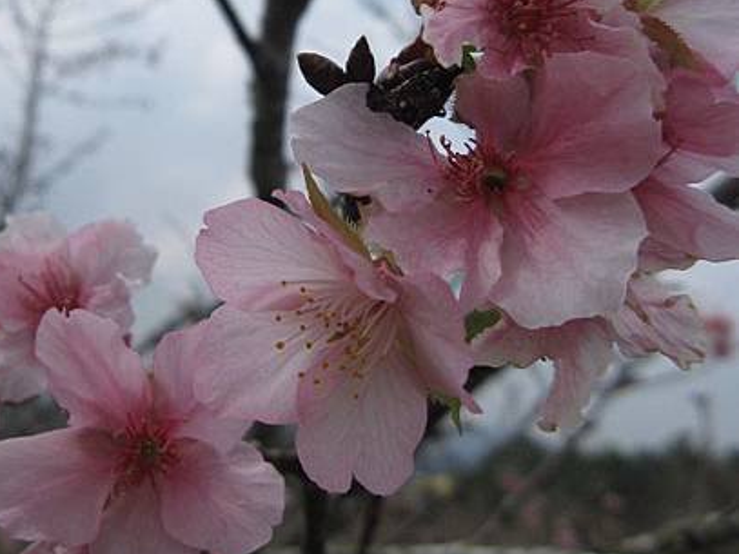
The flower center @ (335, 329) and the open blossom facing camera @ (126, 474) sit about 3.1 centimeters from each other.
The flower petal @ (42, 485) and point (4, 360) sit about 2.6 centimeters from each other.
Point (632, 135) and point (108, 438) sit about 7.2 centimeters from each other.
